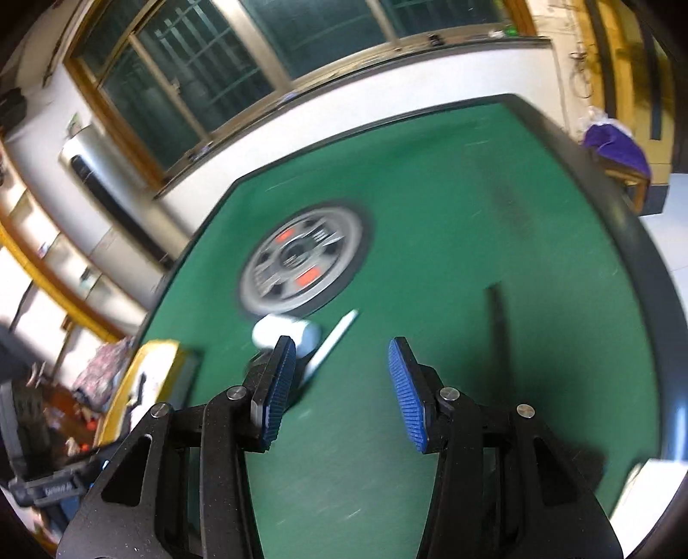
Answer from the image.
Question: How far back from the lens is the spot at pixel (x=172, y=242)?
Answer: Approx. 1618 millimeters

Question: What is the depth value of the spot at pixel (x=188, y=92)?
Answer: Approx. 1132 millimeters

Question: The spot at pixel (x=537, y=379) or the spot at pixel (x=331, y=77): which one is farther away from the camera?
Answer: The spot at pixel (x=331, y=77)

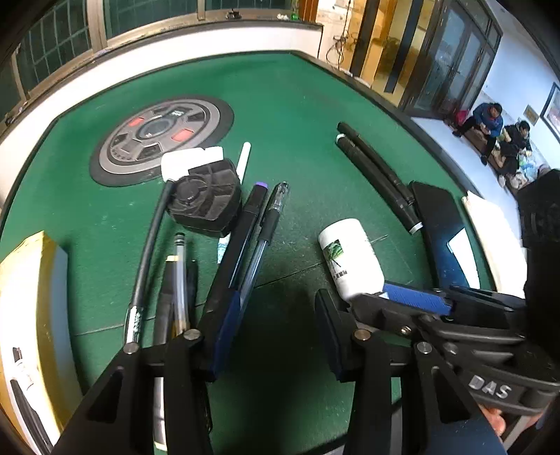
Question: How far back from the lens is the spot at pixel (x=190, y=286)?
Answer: Approx. 136 millimeters

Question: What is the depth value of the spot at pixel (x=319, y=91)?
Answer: Approx. 332 millimeters

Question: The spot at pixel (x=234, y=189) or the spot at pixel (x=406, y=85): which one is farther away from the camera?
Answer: The spot at pixel (x=406, y=85)

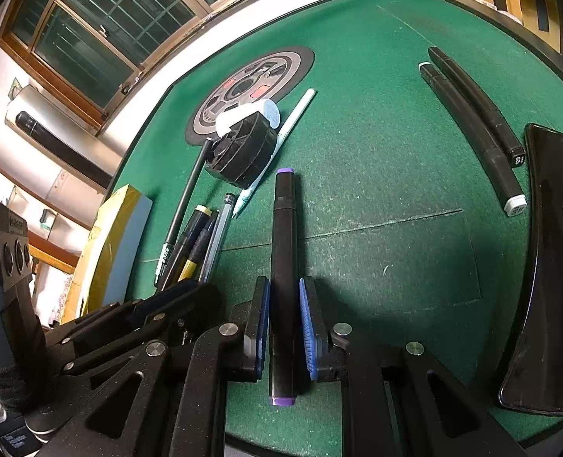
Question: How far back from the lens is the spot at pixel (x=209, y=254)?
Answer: Approx. 168 millimeters

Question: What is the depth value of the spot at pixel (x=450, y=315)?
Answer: Approx. 83 millimeters

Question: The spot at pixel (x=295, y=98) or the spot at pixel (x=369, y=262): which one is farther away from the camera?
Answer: The spot at pixel (x=295, y=98)

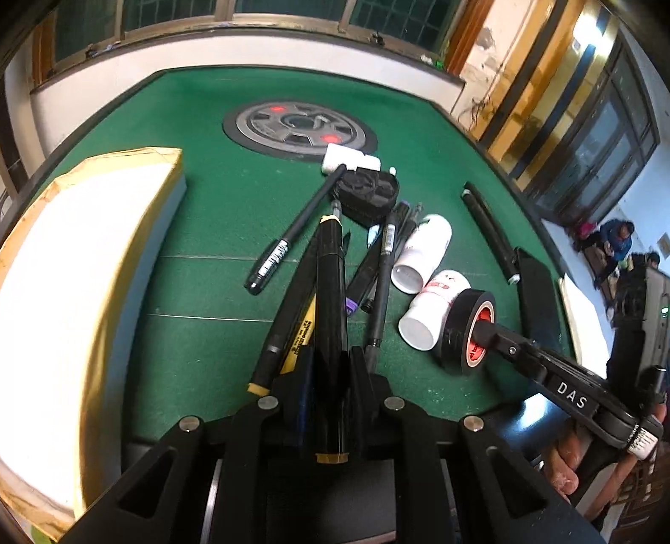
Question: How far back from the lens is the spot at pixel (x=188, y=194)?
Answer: Approx. 207 millimeters

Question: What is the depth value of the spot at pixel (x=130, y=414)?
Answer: Approx. 100 millimeters

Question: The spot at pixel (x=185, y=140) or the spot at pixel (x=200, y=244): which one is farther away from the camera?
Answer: The spot at pixel (x=185, y=140)

